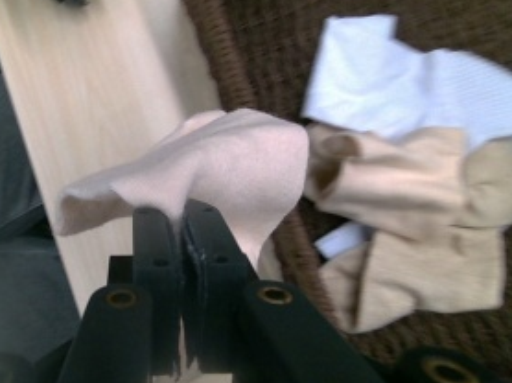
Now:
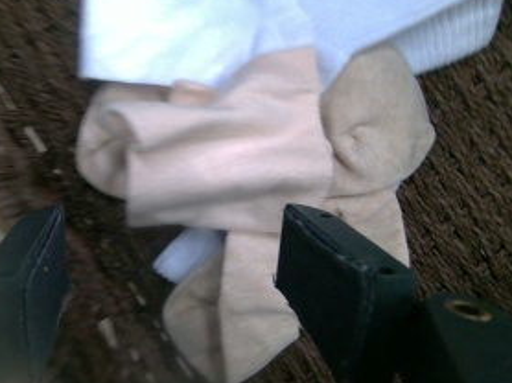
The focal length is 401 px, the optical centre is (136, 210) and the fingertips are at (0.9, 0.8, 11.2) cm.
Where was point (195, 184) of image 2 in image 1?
[378, 189]
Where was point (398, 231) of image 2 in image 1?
[498, 257]
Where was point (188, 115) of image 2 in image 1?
[388, 148]
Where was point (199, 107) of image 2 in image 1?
[393, 146]
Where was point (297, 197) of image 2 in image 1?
[434, 216]
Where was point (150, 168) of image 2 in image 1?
[355, 172]
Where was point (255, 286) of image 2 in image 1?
[391, 267]
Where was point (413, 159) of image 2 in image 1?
out of view
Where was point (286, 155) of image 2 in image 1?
[437, 186]
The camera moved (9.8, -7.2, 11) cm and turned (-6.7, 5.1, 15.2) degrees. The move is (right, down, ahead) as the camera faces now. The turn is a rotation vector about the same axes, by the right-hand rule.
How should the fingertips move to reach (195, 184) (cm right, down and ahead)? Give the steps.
Match in image 1: (378, 189)
Lens distortion: small
With the camera's turn undone = (378, 189) rotated by (6.7, -5.1, -15.2) degrees = (317, 87)
Disparity in x = 317 - 195 = 122 px
Pixels from centre = 317 - 136 = 181 px
Depth = (focal length × move right - pixels from centre × move ahead) / disparity = (401 × 9.8 - 181 × 11) / 122 = (3929.8 - 1991) / 122 = 1938.8 / 122 = 15.9 cm
Right of the camera = (x - centre x) × depth / focal length = (195 - 136) × 15.9 / 401 = 2.3 cm
Down from the camera = (y - centre y) × depth / focal length = (184 - 210) × 15.9 / 401 = -1.0 cm
From the fingertips = (right, down, depth) - fingertips = (2.3, -1.0, 15.9) - (0.9, 0.8, 11.2) = (1.4, -1.8, 4.7) cm
Between the fingers? no
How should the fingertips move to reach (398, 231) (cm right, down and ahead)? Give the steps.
Match in image 1: (498, 257)
Lens distortion: small
With the camera's turn undone = (498, 257) rotated by (6.7, -5.1, -15.2) degrees = (434, 123)
Disparity in y = 123 - 231 = -108 px
Pixels from centre = 123 - 210 = -87 px
Depth = (focal length × move down - pixels from centre × move ahead) / disparity = (401 × (-7.2) - (-87) × 11) / (-108) = (-2887.2 - (-957)) / (-108) = -1930.2 / (-108) = 17.9 cm
Right of the camera = (x - centre x) × depth / focal length = (398 - 136) × 17.9 / 401 = 11.7 cm
Down from the camera = (y - centre y) × depth / focal length = (231 - 210) × 17.9 / 401 = 0.9 cm
From the fingertips = (right, down, depth) - fingertips = (11.7, 0.9, 17.9) - (0.9, 0.8, 11.2) = (10.8, 0.1, 6.7) cm
Between the fingers? no
